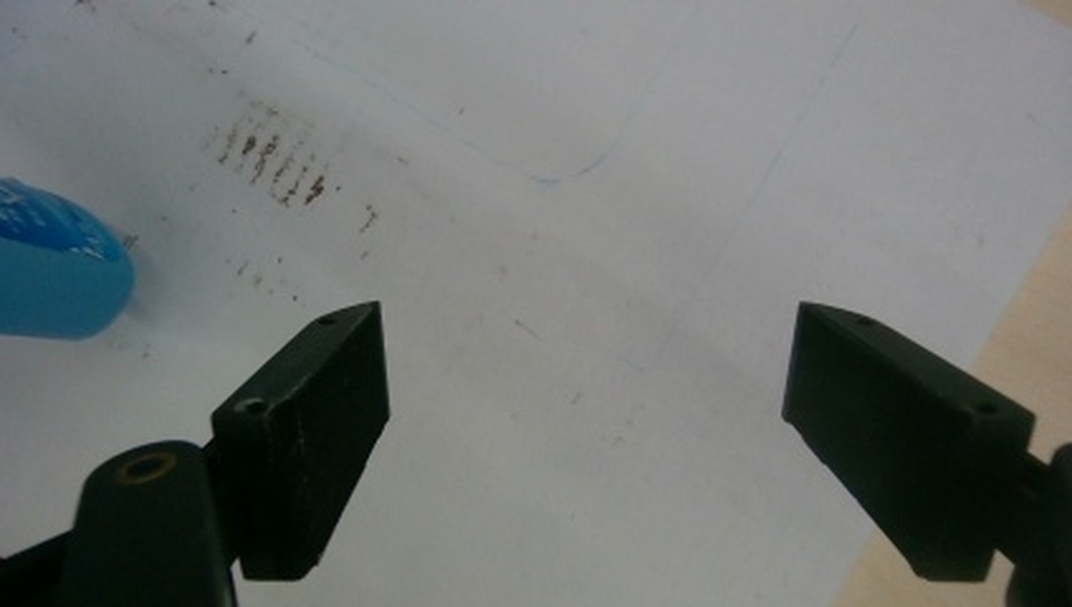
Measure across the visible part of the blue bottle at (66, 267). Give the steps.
Physical size ≈ 5.6 cm
Opposite edges: (66, 201), (66, 337)
Size in the image = 337 − 201 = 136 px
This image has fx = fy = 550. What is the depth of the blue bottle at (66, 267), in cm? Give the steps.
Depth = focal length × physical size / size in the image = 550 × 5.6 / 136 = 22.6 cm
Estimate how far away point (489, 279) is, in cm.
26.8
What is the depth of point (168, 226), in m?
0.28
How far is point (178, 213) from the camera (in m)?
0.28
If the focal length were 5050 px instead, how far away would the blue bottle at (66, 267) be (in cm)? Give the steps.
Depth = focal length × physical size / size in the image = 5050 × 5.6 / 136 = 207.9 cm
